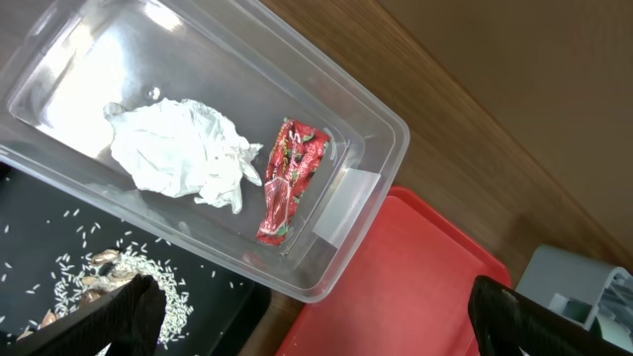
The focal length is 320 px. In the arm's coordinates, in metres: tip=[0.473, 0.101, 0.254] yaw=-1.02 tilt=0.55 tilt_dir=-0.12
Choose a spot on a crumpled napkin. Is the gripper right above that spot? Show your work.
Crumpled napkin: at (183, 153)
Spot straight below the gripper: (229, 203)
Error right in the image ≈ -0.041 m
Error up in the image ≈ 0.046 m
Image right, in the arm's axes = (cos(yaw), sin(yaw)) = (cos(-1.02), sin(-1.02)) = (0.523, -0.852)
Image up, in the arm's axes = (-sin(yaw), cos(yaw)) = (0.852, 0.523)
Move = error right * image right + error up * image up = -0.041 * (0.523, -0.852) + 0.046 * (0.852, 0.523) = (0.018, 0.059) m
Goal = tip + move = (0.473, 0.101) + (0.018, 0.059) = (0.491, 0.160) m
Length of the move = sqrt(0.018^2 + 0.059^2) = 0.062 m
Lined up (within 0.02 m)? 0.062 >= 0.02, so no
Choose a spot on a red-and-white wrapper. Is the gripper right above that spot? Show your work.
Red-and-white wrapper: at (287, 178)
Spot straight below the gripper: (229, 203)
Error right in the image ≈ 0.063 m
Error up in the image ≈ 0.022 m
Image right, in the arm's axes = (cos(yaw), sin(yaw)) = (cos(-1.02), sin(-1.02)) = (0.523, -0.852)
Image up, in the arm's axes = (-sin(yaw), cos(yaw)) = (0.852, 0.523)
Move = error right * image right + error up * image up = 0.063 * (0.523, -0.852) + 0.022 * (0.852, 0.523) = (0.052, -0.042) m
Goal = tip + move = (0.473, 0.101) + (0.052, -0.042) = (0.525, 0.059) m
Length of the move = sqrt(0.052^2 + (-0.042)^2) = 0.067 m
Lined up (within 0.02 m)? 0.067 >= 0.02, so no
